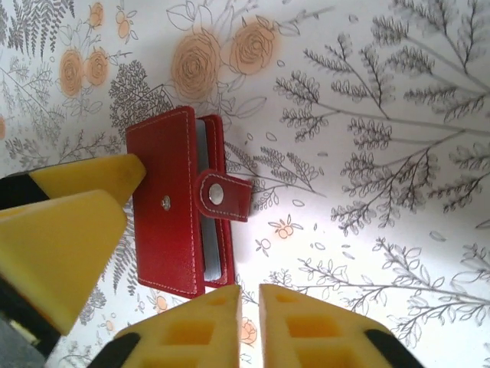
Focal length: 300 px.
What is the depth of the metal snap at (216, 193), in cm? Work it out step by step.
True span: about 1.0 cm
Edges: (216, 183), (216, 205)
Apparent span = 205 - 183 = 22 px
Depth = focal length * true span / apparent span = 300 * 1.0 / 22 = 13.6 cm
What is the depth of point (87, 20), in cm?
23.9
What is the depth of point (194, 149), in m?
0.16
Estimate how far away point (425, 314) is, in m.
0.12
